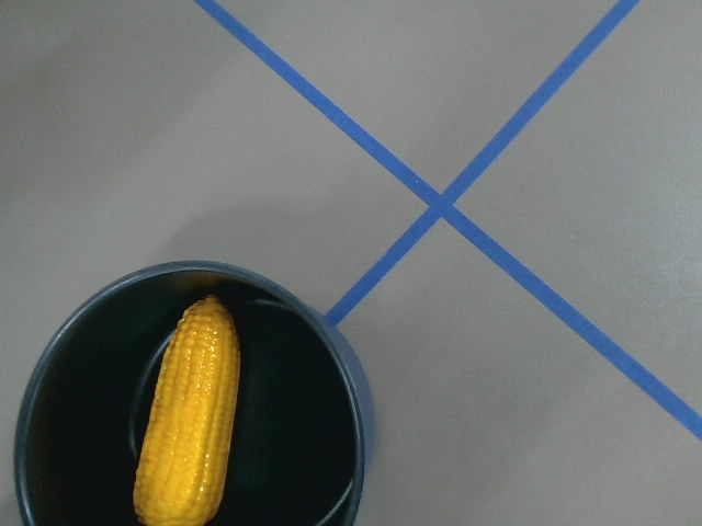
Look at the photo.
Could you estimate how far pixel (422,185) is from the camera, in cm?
32.2
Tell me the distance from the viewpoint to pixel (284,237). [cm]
33.1
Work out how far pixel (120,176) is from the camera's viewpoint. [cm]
35.7
